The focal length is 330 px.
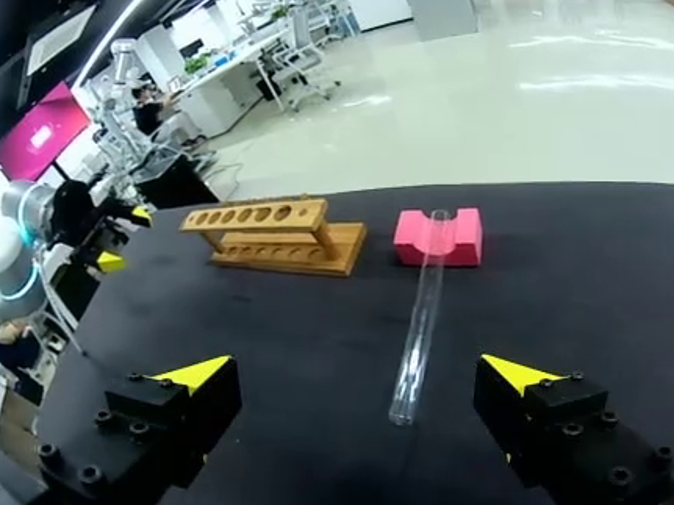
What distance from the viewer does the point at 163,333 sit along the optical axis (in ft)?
1.448

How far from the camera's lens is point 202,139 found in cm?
397.0

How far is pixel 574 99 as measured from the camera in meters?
1.594

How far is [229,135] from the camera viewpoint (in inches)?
140.86

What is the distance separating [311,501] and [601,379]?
0.835 feet

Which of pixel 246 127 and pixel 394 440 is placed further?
pixel 246 127

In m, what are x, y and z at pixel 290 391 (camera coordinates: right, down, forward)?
(-0.047, 0.135, 0.300)

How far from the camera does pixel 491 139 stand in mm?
1666

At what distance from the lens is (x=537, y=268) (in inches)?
10.51

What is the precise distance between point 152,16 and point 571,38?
21.712ft

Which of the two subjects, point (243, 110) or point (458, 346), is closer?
point (458, 346)

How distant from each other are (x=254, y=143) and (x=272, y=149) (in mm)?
429

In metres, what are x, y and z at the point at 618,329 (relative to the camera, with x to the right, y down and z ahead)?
(0.231, 0.067, 0.195)

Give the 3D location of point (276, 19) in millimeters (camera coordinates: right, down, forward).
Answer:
(-946, -3296, 3802)

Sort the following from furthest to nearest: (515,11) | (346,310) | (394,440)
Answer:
(515,11), (346,310), (394,440)

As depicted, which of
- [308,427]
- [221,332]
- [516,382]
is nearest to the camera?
[516,382]

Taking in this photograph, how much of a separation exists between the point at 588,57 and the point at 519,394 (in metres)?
3.203

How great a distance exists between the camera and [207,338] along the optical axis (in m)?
0.395

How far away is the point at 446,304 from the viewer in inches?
11.38

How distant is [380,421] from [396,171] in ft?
5.637

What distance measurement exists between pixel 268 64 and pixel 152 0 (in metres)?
3.239

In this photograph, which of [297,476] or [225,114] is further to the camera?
[225,114]

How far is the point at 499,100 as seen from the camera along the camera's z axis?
1.891m
